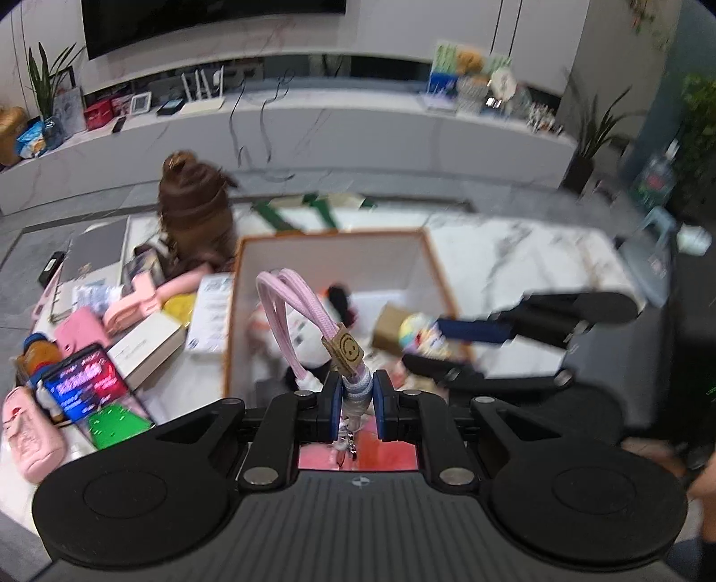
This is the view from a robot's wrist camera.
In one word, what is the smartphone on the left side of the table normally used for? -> Communication
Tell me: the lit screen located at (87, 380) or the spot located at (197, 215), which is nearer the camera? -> lit screen
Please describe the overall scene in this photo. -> A black robotic gripper holds a pink strap above an open box on a white, marble-patterned table. Many small items, including a smartphone with a lit display, are crowded together to the left of the box. Behind the table, a long white ledge holds potted plants and various small objects.
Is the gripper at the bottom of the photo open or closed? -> The gripper is closed on a pink strap.
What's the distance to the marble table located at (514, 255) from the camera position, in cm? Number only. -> 55.0
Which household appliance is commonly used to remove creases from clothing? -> A clothes iron
